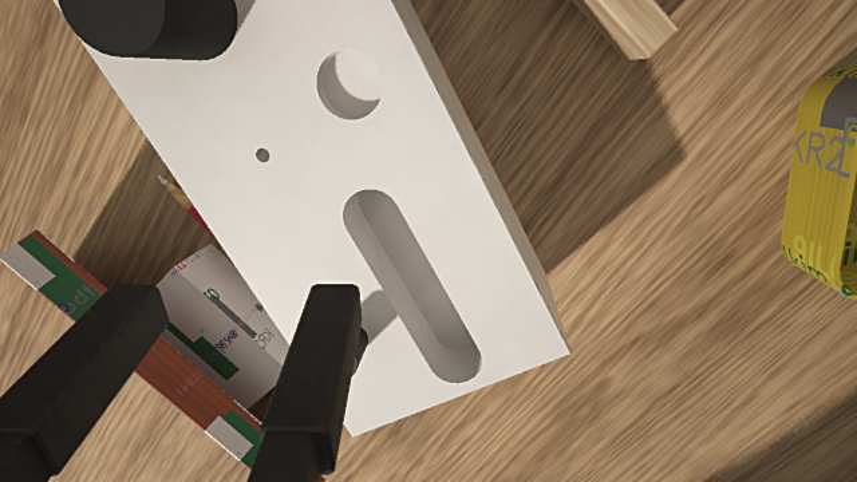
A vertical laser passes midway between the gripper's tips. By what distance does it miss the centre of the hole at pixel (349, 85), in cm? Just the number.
4

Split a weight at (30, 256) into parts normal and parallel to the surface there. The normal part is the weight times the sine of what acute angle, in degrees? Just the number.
44

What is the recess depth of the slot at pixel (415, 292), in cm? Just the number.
2

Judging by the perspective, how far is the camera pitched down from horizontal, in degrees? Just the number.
70

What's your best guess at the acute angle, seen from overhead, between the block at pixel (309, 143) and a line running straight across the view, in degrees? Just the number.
62

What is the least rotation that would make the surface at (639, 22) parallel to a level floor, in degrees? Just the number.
0

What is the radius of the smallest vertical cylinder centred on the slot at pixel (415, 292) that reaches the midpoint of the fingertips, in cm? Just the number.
4

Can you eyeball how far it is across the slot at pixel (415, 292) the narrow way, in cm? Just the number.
2

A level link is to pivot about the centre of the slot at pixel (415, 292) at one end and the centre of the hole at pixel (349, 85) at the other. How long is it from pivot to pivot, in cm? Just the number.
7

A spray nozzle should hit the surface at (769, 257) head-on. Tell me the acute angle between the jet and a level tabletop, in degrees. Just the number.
90

